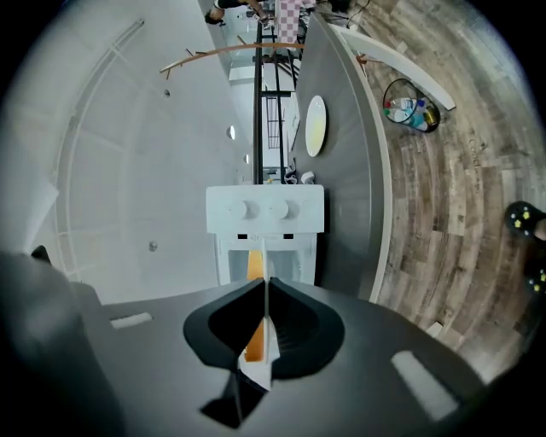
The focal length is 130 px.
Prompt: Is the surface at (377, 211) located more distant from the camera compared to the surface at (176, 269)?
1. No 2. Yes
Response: 1.

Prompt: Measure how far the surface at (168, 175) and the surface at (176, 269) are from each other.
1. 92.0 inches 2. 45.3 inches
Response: 1.

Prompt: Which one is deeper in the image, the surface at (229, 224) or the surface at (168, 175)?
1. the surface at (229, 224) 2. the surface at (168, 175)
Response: 2.

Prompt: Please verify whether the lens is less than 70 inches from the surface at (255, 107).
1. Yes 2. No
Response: 1.

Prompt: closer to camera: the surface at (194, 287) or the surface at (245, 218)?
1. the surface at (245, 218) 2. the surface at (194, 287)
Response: 1.

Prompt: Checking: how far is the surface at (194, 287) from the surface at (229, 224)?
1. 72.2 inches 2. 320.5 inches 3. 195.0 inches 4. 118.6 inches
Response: 4.

